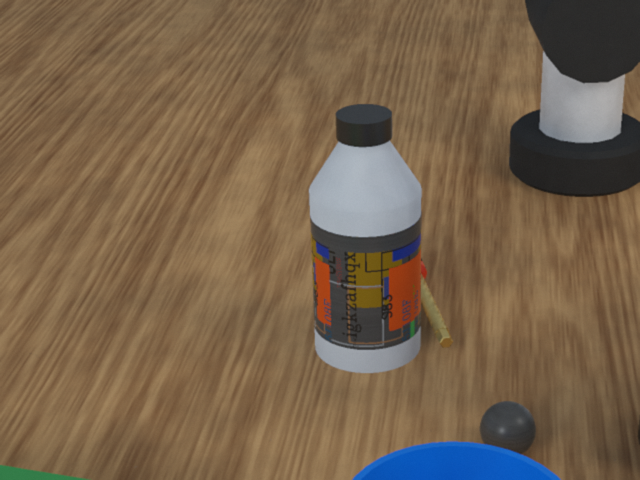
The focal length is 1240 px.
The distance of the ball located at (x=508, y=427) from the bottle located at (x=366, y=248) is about 12.2 centimeters.
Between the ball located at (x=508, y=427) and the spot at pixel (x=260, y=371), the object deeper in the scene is the spot at pixel (x=260, y=371).
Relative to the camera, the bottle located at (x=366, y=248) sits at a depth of 65.9 centimeters.
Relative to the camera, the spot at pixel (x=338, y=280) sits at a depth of 67.2 centimeters.
